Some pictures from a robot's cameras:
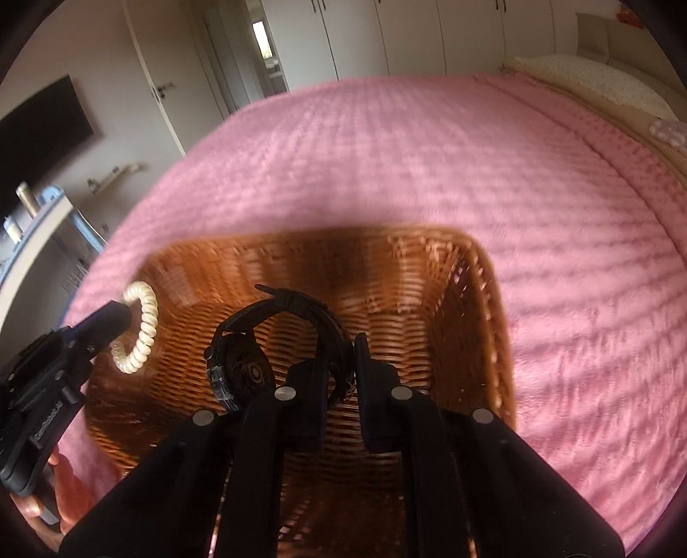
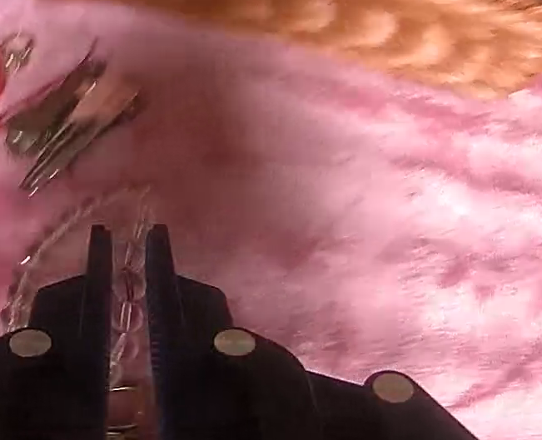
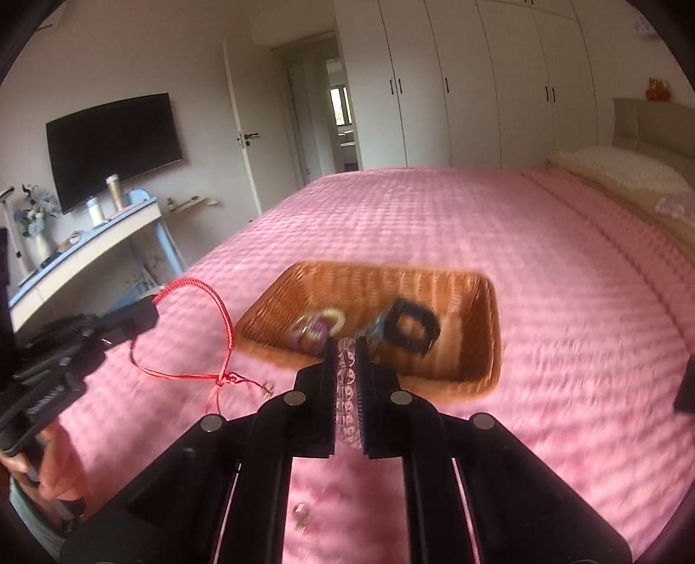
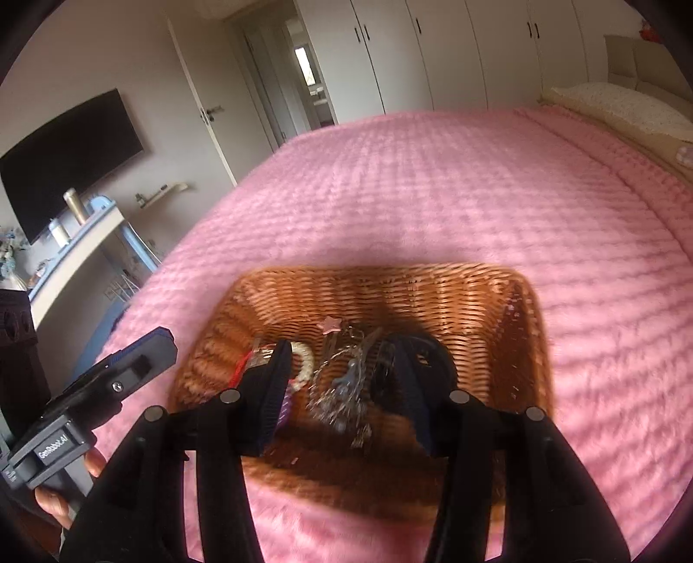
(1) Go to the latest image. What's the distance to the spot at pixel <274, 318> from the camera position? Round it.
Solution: roughly 29 centimetres
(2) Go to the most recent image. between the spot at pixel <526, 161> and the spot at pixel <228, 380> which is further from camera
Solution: the spot at pixel <526, 161>
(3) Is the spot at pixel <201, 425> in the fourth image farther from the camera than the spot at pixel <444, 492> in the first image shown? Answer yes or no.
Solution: yes
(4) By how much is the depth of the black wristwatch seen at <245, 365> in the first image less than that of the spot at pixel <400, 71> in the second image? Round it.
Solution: 8 centimetres
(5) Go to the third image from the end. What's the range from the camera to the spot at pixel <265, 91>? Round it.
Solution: roughly 19 centimetres
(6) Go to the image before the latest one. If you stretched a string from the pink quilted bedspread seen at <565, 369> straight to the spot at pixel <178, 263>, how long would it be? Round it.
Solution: roughly 145 centimetres
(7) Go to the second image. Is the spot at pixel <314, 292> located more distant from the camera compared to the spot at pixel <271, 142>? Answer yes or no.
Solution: no
